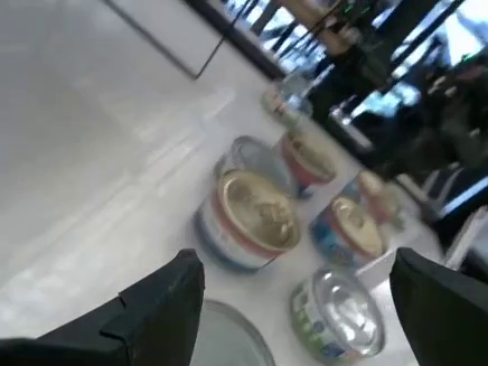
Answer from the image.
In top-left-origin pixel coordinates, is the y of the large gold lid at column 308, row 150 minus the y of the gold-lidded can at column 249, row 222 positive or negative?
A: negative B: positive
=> A
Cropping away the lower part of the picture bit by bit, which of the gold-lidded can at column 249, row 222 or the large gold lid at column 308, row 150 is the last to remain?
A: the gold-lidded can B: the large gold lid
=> B
